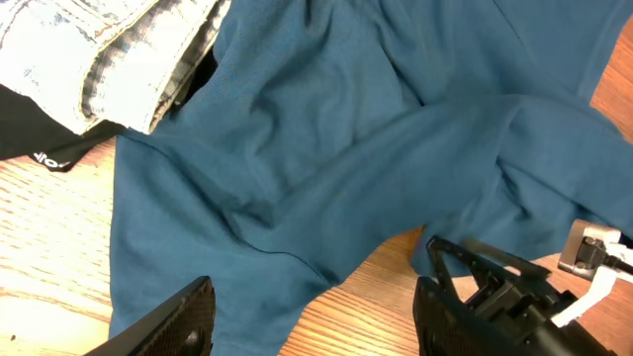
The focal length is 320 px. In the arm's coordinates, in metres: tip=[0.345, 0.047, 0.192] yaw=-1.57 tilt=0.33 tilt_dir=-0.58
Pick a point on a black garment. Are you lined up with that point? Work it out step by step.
Black garment: pixel (41, 133)
Going straight down, the gripper lands at: (274, 175)
Offset right in the picture ≈ -0.167 m
Offset up in the picture ≈ 0.040 m
Picture right, in the arm's axes = (cos(yaw), sin(yaw)) = (cos(-1.57), sin(-1.57)) = (0.001, -1.000)
Picture up, in the arm's axes = (-sin(yaw), cos(yaw)) = (1.000, 0.001)
Move = offset right × picture right + offset up × picture up = -0.167 × (0.001, -1.000) + 0.040 × (1.000, 0.001) = (0.040, 0.167) m
Goal = tip + move = (0.345, 0.047) + (0.040, 0.167) = (0.385, 0.214) m
Distance to move = √(0.040² + 0.167²) = 0.172 m
Lined up (within 0.02 m)? 0.172 ≥ 0.02, so no
